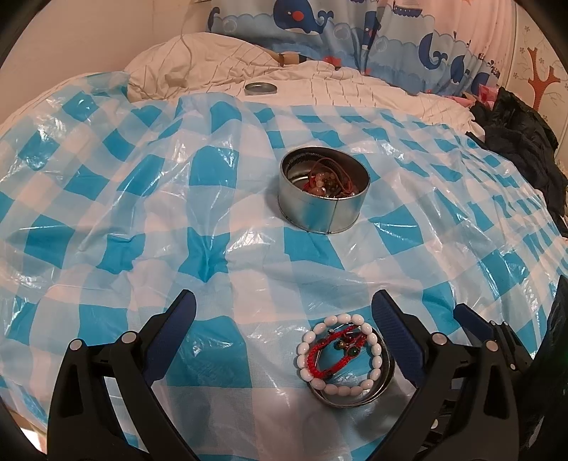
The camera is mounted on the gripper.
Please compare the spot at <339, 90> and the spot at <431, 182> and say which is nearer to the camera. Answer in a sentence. Comparing the spot at <339, 90> and the spot at <431, 182>, the smaller distance from the camera belongs to the spot at <431, 182>.
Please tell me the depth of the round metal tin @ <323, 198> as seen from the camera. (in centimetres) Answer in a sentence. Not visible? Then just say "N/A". The z-distance from the camera to the round metal tin @ <323, 198> is 19.5 cm.
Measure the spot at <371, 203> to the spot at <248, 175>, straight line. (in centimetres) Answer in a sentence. From the spot at <371, 203> to the spot at <248, 175> it is 15.5 cm.
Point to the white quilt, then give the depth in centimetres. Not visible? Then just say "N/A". <319, 84>, 63.7 cm
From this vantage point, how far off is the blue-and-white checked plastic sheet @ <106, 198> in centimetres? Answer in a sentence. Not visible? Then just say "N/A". The blue-and-white checked plastic sheet @ <106, 198> lies at roughly 20.8 cm from the camera.
